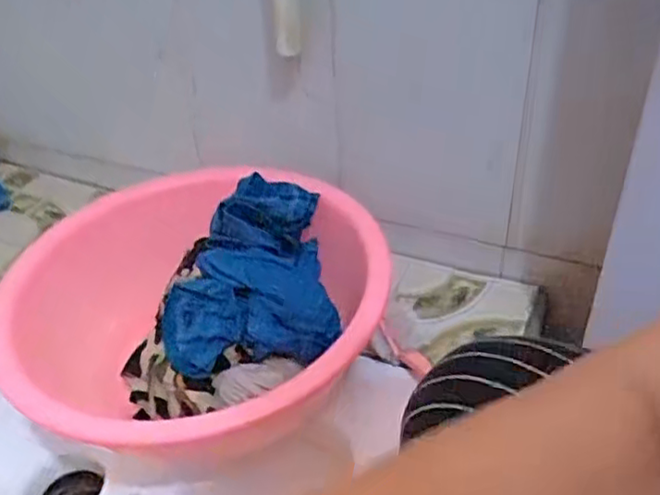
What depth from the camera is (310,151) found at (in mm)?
849

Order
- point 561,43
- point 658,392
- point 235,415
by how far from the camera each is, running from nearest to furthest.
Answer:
point 658,392
point 561,43
point 235,415

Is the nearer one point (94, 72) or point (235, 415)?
point (235, 415)

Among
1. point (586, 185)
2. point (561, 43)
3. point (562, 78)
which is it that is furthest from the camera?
point (586, 185)

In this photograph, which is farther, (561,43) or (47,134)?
(47,134)

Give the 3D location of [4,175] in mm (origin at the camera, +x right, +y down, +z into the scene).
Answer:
(-498, -109, 1023)

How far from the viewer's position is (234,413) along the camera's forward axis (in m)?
0.517

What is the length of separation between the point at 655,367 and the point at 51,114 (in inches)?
36.95

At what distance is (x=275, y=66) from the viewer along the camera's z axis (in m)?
0.725

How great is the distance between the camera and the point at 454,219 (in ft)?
2.509

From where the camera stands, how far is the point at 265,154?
90.9cm

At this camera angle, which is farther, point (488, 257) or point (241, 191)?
point (488, 257)

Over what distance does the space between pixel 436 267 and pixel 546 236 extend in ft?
0.436

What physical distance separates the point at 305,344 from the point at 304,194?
0.168m

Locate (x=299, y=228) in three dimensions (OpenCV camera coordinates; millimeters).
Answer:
(-32, -20, 704)

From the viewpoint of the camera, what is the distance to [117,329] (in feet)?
2.393

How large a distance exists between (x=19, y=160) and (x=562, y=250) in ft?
2.639

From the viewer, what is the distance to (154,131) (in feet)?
3.126

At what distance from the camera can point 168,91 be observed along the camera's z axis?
0.882 meters

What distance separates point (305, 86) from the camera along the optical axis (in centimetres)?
73.3

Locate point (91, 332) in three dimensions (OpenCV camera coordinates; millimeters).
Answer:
(-249, 89, 699)

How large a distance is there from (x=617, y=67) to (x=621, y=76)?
22 mm

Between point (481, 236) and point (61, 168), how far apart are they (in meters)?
0.660
